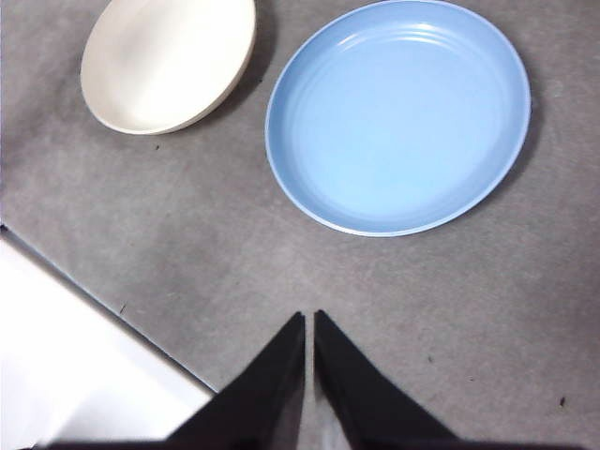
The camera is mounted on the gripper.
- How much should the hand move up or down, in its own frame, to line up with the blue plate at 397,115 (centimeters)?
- Move the gripper 3.0 cm up.
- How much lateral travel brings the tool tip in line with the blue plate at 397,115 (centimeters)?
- Roughly 7.3 cm right.
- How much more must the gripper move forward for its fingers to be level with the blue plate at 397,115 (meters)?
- Around 0.248 m to go.
